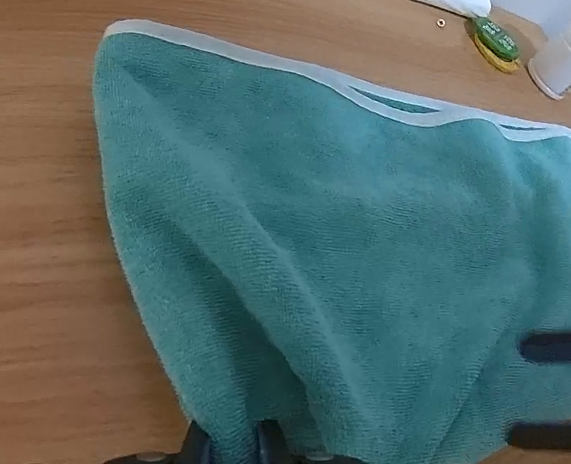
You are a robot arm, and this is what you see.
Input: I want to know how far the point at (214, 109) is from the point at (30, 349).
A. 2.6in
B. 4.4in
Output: B. 4.4in
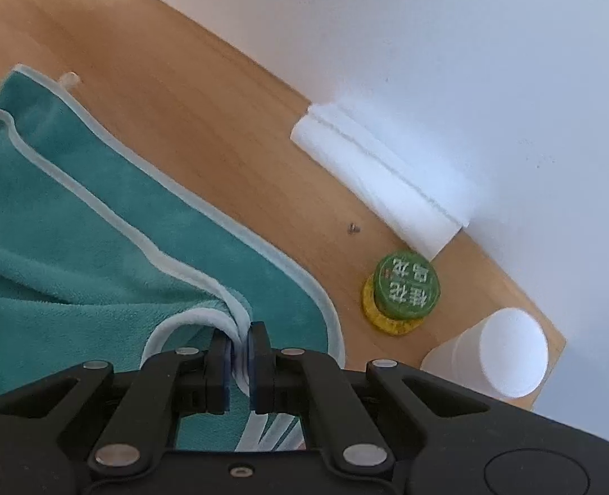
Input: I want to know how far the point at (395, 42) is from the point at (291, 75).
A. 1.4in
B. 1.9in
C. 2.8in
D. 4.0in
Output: D. 4.0in
